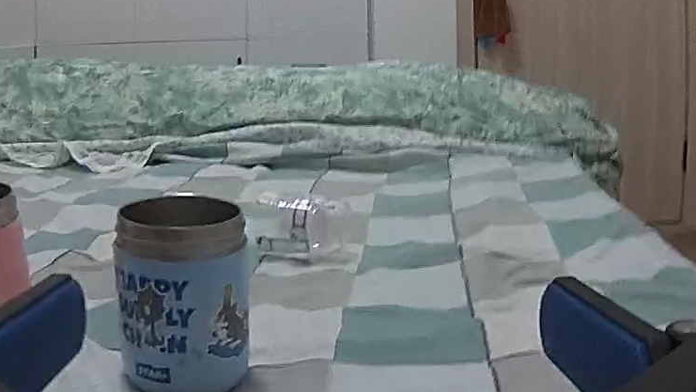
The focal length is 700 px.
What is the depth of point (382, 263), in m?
0.644
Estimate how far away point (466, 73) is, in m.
1.392
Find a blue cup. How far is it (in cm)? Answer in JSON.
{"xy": [182, 297], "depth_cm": 37.4}
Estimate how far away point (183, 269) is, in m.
0.374
